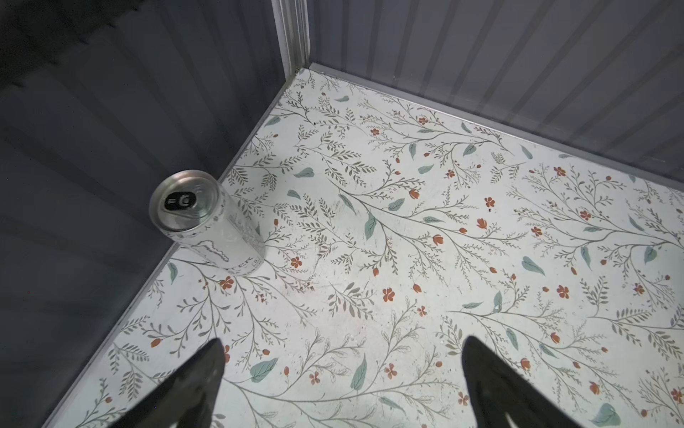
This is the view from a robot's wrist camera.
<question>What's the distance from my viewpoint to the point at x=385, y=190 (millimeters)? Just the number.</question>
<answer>375</answer>
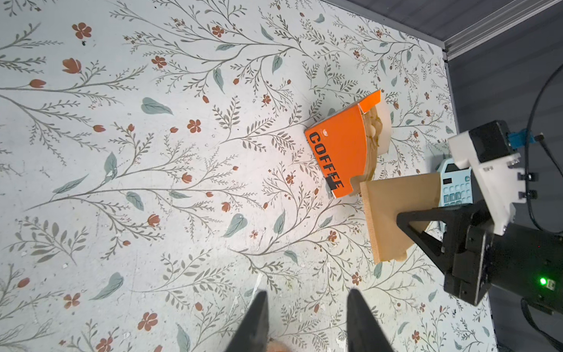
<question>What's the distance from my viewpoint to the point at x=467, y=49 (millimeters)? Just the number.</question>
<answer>633</answer>
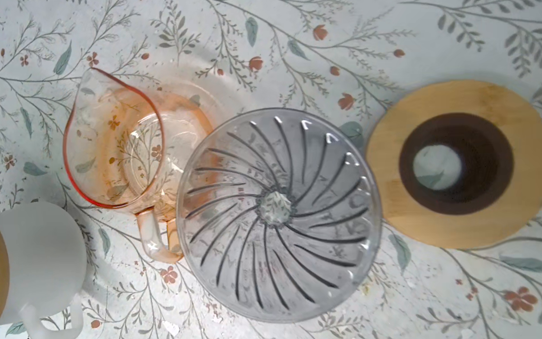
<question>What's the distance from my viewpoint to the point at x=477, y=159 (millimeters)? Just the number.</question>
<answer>231</answer>
